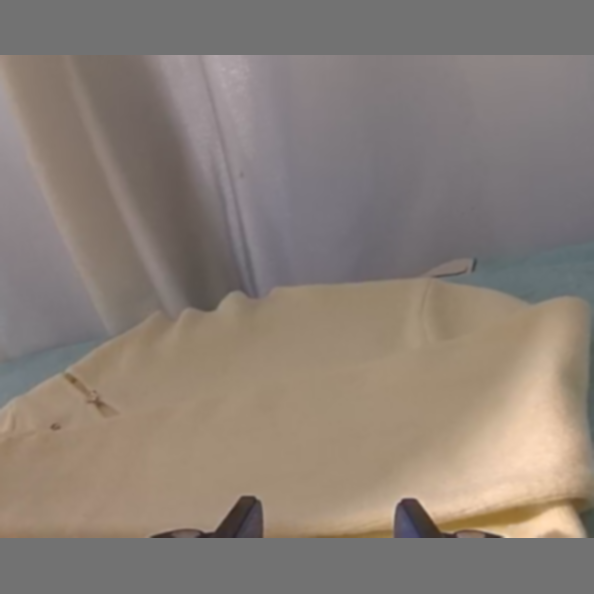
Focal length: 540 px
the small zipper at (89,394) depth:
37.7 cm.
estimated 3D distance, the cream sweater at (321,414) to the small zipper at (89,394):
19.8 cm.
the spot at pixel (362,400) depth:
26.9 cm.
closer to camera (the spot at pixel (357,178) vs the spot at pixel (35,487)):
The spot at pixel (35,487).
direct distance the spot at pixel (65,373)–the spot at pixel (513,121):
42.5 cm.
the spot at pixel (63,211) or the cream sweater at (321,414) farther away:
The spot at pixel (63,211).
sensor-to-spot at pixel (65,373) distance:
40.9 cm.
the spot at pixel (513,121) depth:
41.5 cm.
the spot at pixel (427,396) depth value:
24.9 cm.
